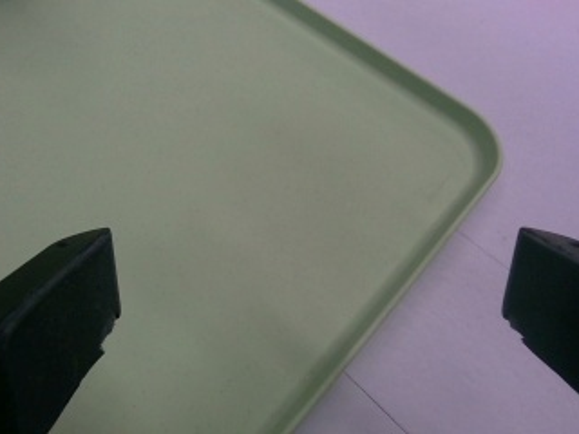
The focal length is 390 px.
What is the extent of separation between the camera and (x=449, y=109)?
0.754 ft

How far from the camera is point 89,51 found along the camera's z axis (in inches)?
9.14

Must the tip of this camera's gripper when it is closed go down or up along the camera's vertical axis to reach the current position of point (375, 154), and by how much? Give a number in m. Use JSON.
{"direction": "up", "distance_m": 0.043}

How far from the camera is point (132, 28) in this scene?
0.796 ft

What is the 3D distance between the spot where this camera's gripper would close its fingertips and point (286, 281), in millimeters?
71

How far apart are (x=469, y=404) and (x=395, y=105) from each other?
0.526 feet

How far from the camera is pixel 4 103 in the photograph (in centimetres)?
20.8

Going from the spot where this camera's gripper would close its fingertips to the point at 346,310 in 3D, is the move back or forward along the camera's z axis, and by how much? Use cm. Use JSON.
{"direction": "forward", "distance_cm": 6.5}

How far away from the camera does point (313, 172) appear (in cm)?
20.8

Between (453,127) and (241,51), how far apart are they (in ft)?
0.442

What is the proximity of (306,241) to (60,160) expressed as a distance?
0.132 meters

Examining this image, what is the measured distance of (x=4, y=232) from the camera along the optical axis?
17.4 centimetres

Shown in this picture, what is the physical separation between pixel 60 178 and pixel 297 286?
129mm

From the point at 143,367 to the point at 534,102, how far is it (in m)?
0.271

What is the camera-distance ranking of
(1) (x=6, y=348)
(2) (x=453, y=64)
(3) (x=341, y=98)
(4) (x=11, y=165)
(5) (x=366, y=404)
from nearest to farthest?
(1) (x=6, y=348), (5) (x=366, y=404), (4) (x=11, y=165), (3) (x=341, y=98), (2) (x=453, y=64)

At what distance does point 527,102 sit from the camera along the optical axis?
25.3 centimetres

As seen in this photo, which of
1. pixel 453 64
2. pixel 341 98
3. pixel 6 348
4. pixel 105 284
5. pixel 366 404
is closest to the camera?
pixel 6 348

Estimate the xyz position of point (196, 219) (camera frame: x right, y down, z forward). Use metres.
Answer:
(-0.045, 0.001, 0.188)

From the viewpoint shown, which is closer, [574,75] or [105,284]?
[105,284]

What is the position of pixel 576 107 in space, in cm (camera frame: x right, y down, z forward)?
(18.2, -6.9, 25.6)

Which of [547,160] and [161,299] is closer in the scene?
[161,299]

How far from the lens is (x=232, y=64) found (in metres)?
0.236

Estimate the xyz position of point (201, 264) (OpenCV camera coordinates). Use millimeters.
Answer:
(-40, 22, 178)

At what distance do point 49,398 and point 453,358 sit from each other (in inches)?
6.31

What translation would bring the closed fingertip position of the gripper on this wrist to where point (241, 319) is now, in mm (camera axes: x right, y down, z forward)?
(-25, 36, 57)

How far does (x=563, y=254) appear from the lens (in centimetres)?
8.1

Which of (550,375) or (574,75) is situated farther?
(574,75)
